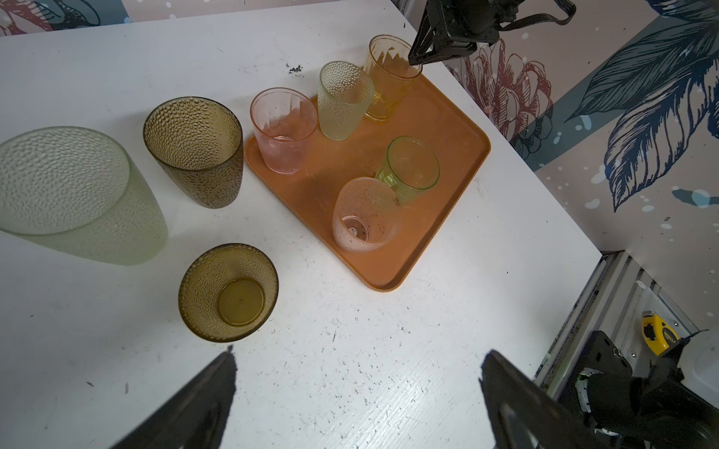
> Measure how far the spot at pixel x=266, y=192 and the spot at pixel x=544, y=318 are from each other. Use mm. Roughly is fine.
445
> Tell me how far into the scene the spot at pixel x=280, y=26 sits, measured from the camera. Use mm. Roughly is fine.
452
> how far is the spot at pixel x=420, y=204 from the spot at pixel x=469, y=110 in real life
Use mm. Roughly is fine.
268
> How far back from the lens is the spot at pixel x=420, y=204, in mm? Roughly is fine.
393
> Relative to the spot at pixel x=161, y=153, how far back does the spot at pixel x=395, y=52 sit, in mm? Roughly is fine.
155
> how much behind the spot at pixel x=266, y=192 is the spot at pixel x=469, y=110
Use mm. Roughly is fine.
198
